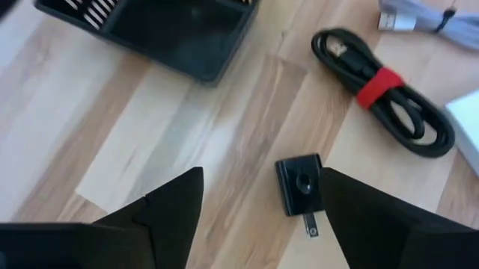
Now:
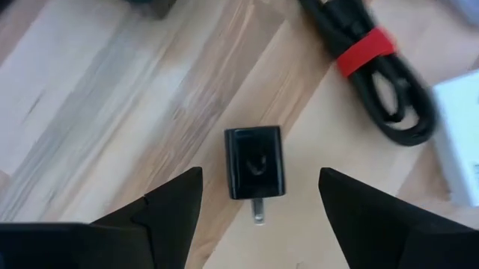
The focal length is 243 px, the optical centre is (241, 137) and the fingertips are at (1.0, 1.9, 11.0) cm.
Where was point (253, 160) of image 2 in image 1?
[301, 182]
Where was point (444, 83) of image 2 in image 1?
[455, 101]
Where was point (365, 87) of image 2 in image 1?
[384, 115]
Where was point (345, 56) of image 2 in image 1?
[362, 93]
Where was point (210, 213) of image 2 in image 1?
[269, 234]
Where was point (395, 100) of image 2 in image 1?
[412, 121]
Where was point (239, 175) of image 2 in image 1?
[291, 195]
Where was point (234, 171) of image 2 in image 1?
[287, 192]
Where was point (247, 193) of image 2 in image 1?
[300, 210]
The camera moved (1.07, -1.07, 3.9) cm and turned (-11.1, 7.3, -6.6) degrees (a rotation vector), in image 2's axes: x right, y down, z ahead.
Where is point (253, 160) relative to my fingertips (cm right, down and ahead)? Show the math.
Match in image 1: (301, 182)
Lens distortion: small
Without the rotation = (301, 182) rotated by (11.1, -7.3, 6.6) degrees = (266, 139)
Shift in y = 139 - 160 = -21 px
Pixels from centre = 139 - 137 = 2 px
Depth = (focal length * move down - pixels from centre * move ahead) / shift = (243 * (-1.07) - 2 * 3.9) / (-21) = (-260.01 - 7.8) / (-21) = -267.81 / (-21) = 12.8 cm
Right of the camera = (x - centre x) * depth / focal length = (253 - 241) * 12.8 / 243 = 0.6 cm
Down from the camera = (y - centre y) * depth / focal length = (160 - 137) * 12.8 / 243 = 1.2 cm
Offset = (right, down, depth) - fingertips = (0.6, 1.2, 12.8) - (1.0, 1.9, 11.0) = (-0.4, -0.7, 1.8) cm
Between the fingers? no
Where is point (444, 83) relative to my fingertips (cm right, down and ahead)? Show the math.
Match in image 1: (455, 101)
Lens distortion: small
Without the rotation = (455, 101) rotated by (11.1, -7.3, 6.6) degrees = (417, 79)
Shift in x = 417 - 444 = -27 px
Pixels from centre = 417 - 241 = 176 px
Depth = (focal length * move right - pixels from centre * move ahead) / shift = (243 * 1.07 - 176 * 3.9) / (-27) = (260.01 - 686.4) / (-27) = -426.39 / (-27) = 15.8 cm
Right of the camera: about 13.4 cm
Down from the camera: about -3.5 cm
Offset = (right, down, depth) - fingertips = (13.4, -3.5, 15.8) - (1.0, 1.9, 11.0) = (12.4, -5.4, 4.8) cm
Between the fingers? no
